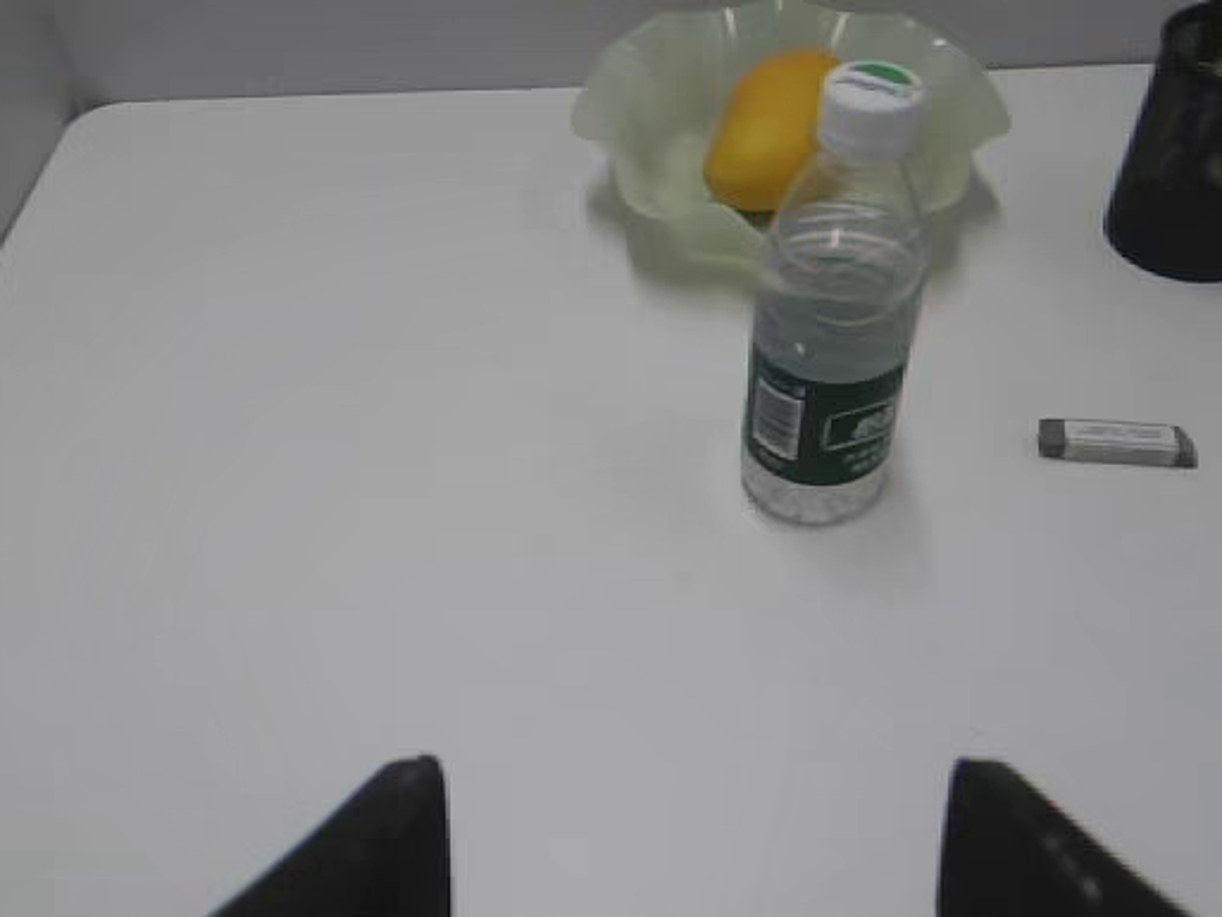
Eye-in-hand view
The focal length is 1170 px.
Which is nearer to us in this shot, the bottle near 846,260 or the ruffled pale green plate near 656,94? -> bottle
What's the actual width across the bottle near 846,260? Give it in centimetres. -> 5.3
